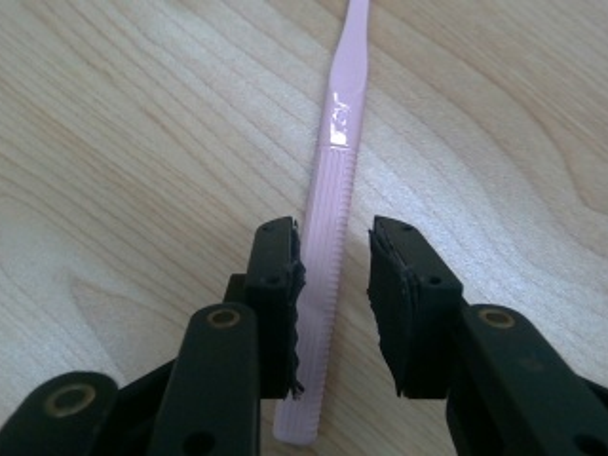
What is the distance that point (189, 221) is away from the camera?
5.13 inches

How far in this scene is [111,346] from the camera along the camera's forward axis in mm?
127

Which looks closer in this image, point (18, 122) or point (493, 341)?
point (493, 341)

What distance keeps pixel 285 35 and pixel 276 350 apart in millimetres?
105

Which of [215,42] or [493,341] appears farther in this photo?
[215,42]

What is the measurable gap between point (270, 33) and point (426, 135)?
2.41 inches

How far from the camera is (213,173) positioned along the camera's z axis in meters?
0.13

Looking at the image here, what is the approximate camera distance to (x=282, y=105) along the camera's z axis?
0.437 ft

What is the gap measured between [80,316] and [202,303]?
3.9 centimetres

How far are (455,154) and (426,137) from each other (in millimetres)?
10

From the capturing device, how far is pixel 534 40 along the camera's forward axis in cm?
13.2

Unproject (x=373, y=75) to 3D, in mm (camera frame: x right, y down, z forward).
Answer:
(22, -49, 133)

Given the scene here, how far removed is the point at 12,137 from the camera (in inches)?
5.34

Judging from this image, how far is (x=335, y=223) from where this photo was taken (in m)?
0.12

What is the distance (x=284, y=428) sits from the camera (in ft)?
0.33

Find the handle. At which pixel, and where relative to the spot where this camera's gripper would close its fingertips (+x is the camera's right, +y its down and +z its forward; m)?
[342,151], offset (0.005, -0.030, 0.017)

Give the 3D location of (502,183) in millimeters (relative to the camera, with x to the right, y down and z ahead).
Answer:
(61, -14, 128)
